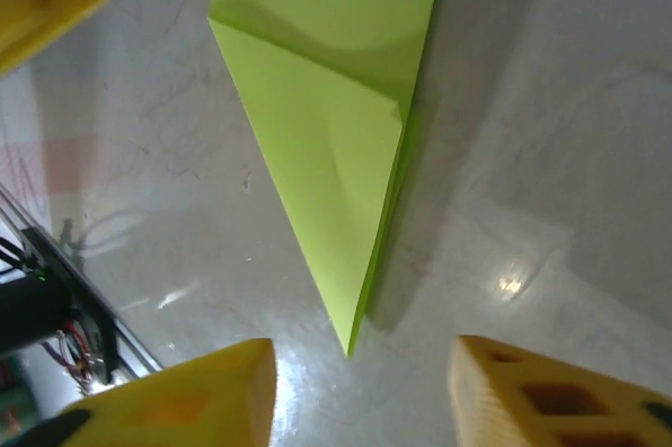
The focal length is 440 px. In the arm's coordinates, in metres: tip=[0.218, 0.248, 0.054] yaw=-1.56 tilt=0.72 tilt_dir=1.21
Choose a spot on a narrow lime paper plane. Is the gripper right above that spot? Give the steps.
Narrow lime paper plane: pixel (321, 7)
Spot straight below the gripper: (462, 289)
Gap right in the image ~ -0.049 m
Gap up in the image ~ 0.082 m
Image right, in the arm's axes = (cos(yaw), sin(yaw)) = (cos(-1.56), sin(-1.56)) = (0.011, -1.000)
Image up, in the arm's axes = (-sin(yaw), cos(yaw)) = (1.000, 0.011)
Move = gap right * image right + gap up * image up = -0.049 * (0.011, -1.000) + 0.082 * (1.000, 0.011) = (0.081, 0.050) m
Target = tip + move = (0.218, 0.248) + (0.081, 0.050) = (0.299, 0.298) m
Distance to move = sqrt(0.081**2 + 0.050**2) = 0.095 m
Lined up (within 0.02 m)? 0.095 >= 0.02, so no
